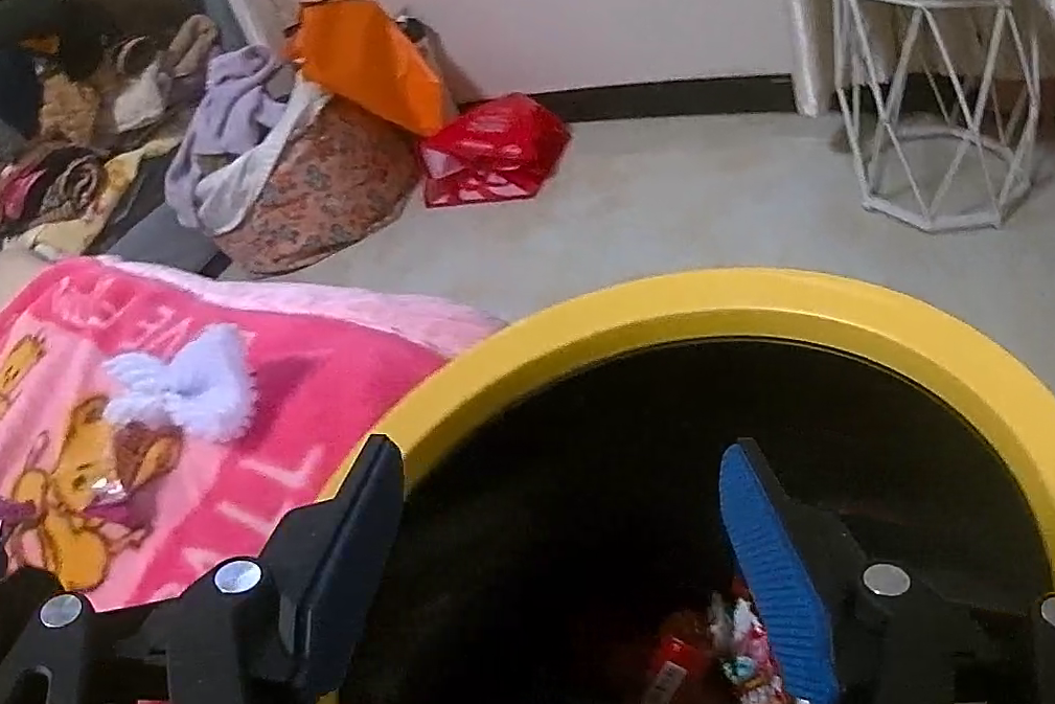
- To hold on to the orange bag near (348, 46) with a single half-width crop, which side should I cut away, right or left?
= right
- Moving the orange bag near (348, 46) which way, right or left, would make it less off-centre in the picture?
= right
